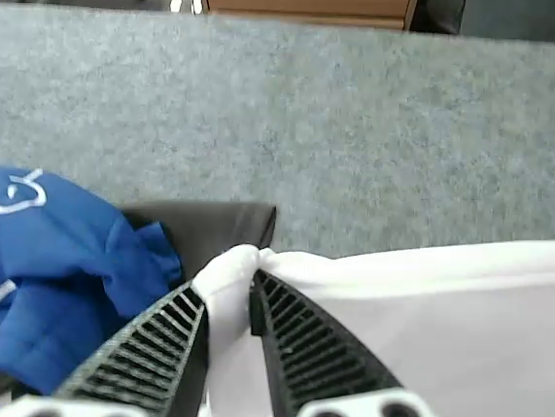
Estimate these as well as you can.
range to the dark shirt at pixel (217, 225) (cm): 26.2
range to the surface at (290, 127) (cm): 30.7
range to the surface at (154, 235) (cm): 24.4
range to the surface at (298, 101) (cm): 31.8
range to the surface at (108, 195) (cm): 28.5
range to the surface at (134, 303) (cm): 20.7
